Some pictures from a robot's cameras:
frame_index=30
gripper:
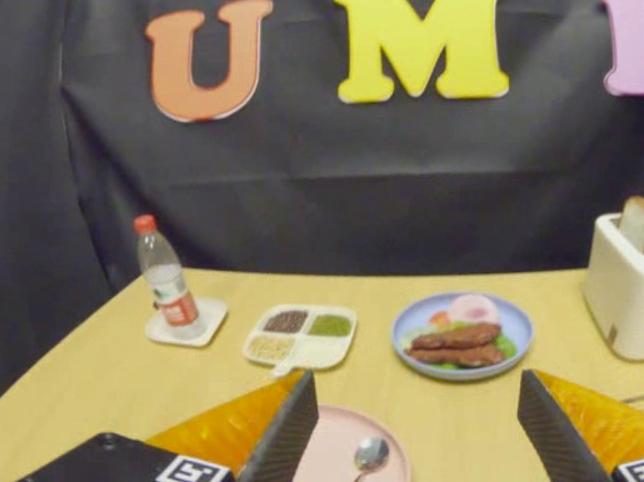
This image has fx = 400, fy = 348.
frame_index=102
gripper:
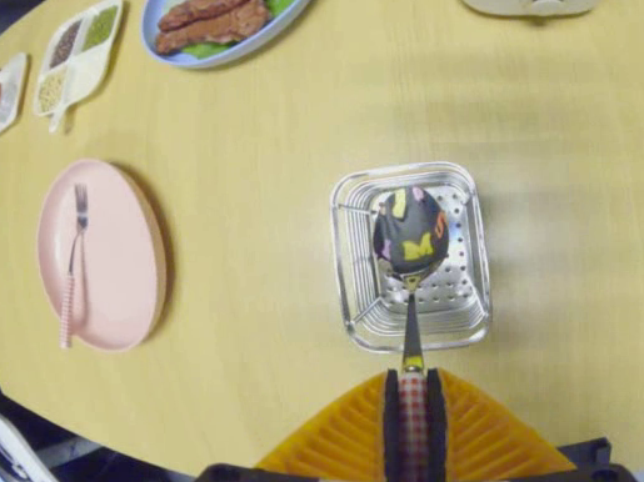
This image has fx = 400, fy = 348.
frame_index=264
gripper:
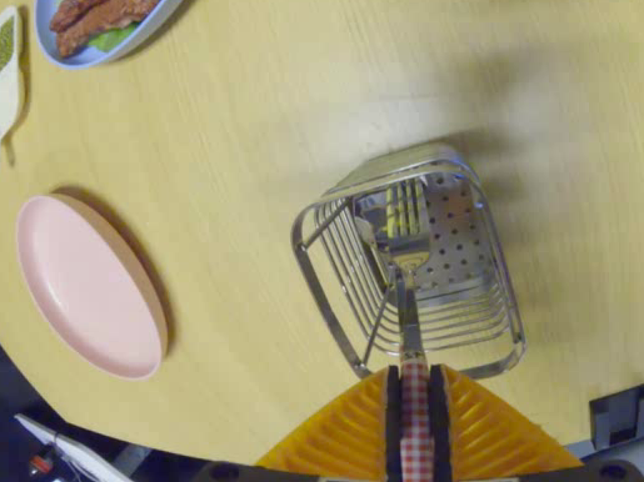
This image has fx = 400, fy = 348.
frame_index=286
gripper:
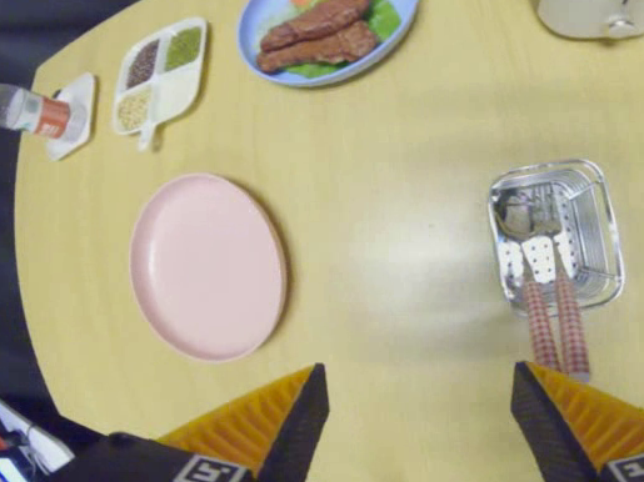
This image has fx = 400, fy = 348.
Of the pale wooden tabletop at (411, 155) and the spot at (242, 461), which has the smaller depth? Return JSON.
{"value": "spot at (242, 461)"}
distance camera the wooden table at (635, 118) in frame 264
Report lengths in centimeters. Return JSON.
{"value_cm": 17.1}
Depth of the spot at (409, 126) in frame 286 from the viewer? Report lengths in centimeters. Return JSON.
{"value_cm": 34.4}
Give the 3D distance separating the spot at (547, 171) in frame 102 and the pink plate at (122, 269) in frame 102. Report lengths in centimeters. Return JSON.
{"value_cm": 39.5}
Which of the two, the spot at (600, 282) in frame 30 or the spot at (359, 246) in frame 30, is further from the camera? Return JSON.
{"value": "spot at (359, 246) in frame 30"}
